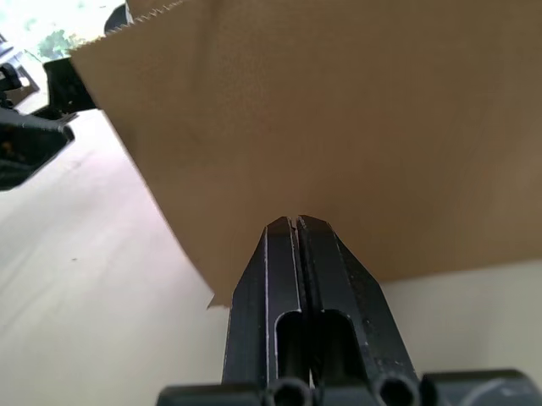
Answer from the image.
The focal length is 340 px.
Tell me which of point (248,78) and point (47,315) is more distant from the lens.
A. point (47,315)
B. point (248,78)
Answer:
A
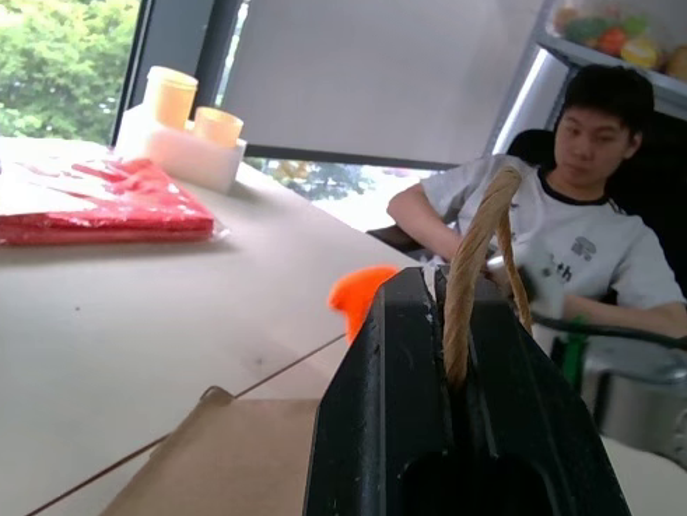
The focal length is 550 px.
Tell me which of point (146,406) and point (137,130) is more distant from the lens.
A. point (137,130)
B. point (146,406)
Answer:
A
